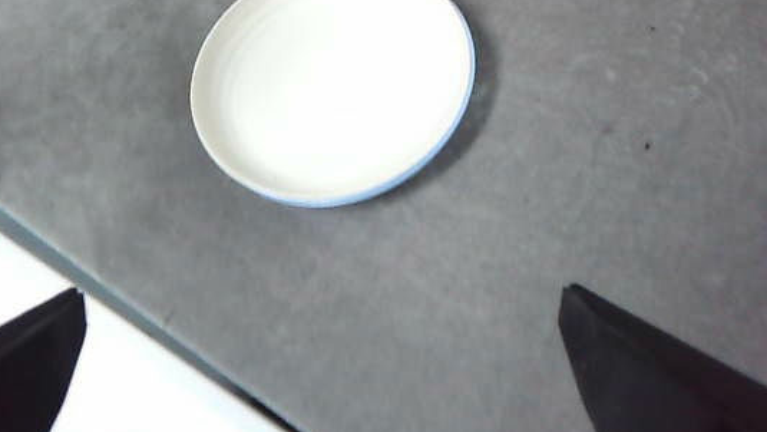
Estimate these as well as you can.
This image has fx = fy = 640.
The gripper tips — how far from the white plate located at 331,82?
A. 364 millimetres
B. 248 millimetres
A
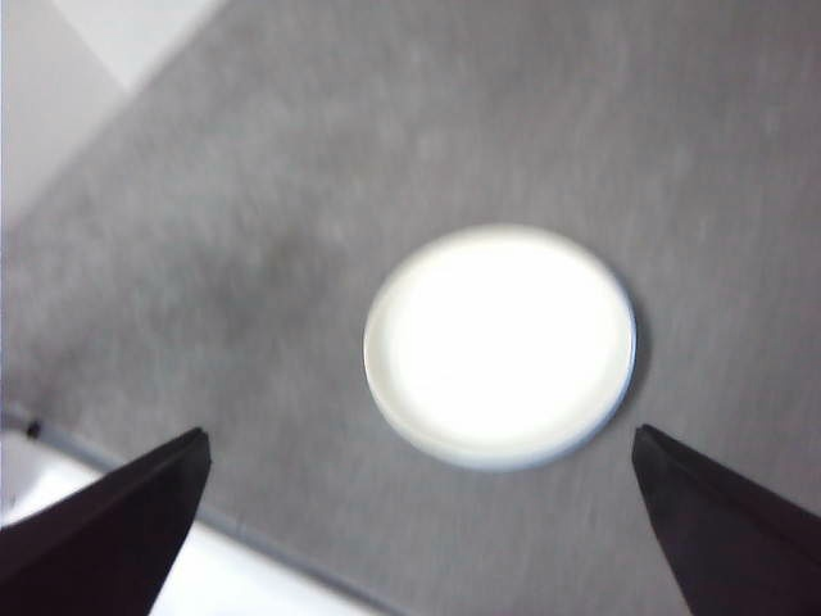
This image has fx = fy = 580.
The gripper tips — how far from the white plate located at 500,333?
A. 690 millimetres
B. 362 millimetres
B
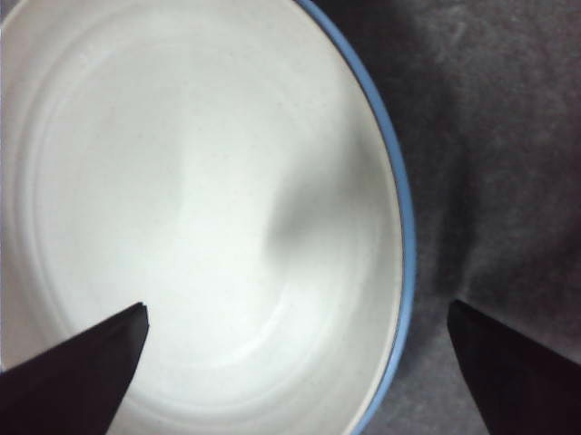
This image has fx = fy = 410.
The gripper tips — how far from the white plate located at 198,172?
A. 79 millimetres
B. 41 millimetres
A
